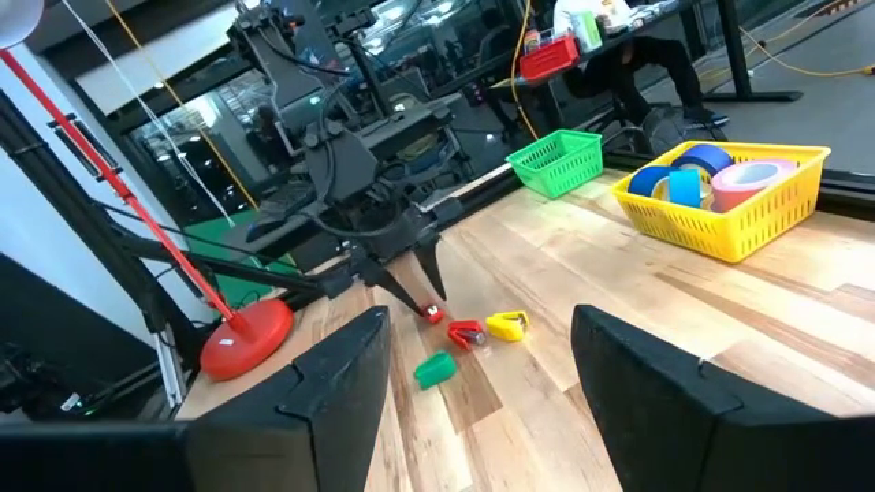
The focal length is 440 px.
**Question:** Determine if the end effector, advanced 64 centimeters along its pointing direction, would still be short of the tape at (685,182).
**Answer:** No

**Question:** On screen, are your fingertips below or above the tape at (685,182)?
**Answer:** In the picture, the fingertips are below the tape at (685,182).

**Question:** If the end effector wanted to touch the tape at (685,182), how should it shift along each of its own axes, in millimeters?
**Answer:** It's 208 millimeters right, 31 millimeters down and 303 millimeters forward.

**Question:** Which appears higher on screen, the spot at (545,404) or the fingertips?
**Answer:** The fingertips are higher in the camera image.

